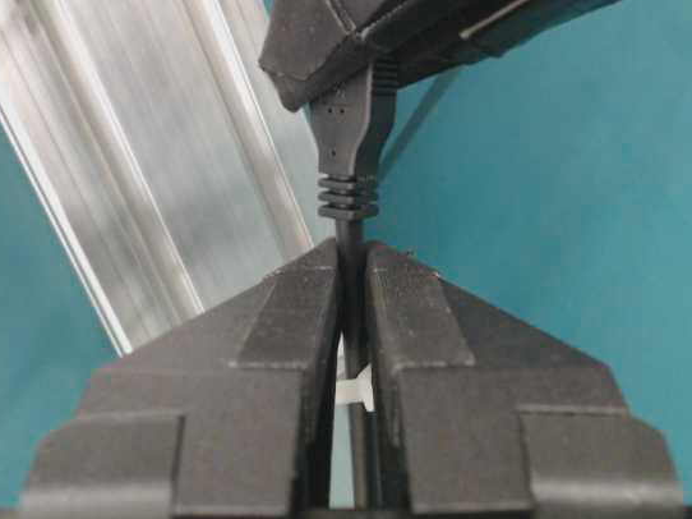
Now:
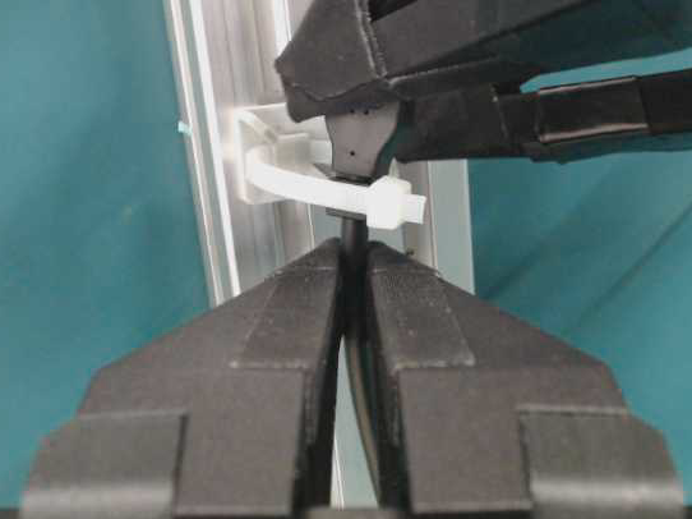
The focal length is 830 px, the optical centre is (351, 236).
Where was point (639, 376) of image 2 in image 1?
[521, 129]
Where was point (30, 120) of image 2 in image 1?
out of view
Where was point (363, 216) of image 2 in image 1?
moved
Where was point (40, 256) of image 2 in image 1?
out of view
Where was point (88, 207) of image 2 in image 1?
out of view
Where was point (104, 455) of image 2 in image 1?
on the gripper
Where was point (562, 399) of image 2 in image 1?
on the gripper
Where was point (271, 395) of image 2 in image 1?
on the gripper
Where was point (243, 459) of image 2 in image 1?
on the gripper
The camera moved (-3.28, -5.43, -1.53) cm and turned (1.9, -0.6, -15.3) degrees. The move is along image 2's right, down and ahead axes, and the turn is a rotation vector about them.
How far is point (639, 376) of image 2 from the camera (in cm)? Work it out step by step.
Match in image 1: (521, 129)
Lens distortion: small
With the camera's turn undone = (521, 129) rotated by (-1.9, 0.6, 15.3) degrees = (548, 206)
Shift in y = 206 - 376 = -170 px
Pixels from centre = 206 - 236 = -30 px
Depth = (focal length * move down - pixels from centre * move ahead) / shift = (830 * (-5.43) - (-30) * (-1.53)) / (-170) = (-4506.9 - 45.9) / (-170) = -4552.8 / (-170) = 26.8 cm
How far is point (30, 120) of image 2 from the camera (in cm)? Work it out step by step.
Match in image 1: out of view, so can't triangulate
Depth by eye ~ 17.8 cm
